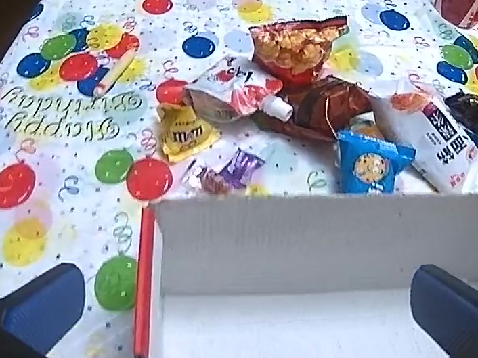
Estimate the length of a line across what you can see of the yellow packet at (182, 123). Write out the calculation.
True span ≈ 5.0 cm
Edges: (174, 104), (195, 153)
Span in the image = √((195 − 174)² + (153 − 104)²) = 53 px
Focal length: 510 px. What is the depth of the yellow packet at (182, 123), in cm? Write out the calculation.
Depth = focal length × true span / span in the image = 510 × 5.0 / 53 = 48.1 cm
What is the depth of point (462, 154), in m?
0.437
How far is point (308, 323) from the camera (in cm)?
35.1
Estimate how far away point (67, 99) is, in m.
0.497
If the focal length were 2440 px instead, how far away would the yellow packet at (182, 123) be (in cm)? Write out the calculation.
Depth = focal length × true span / span in the image = 2440 × 5.0 / 53 = 230.2 cm
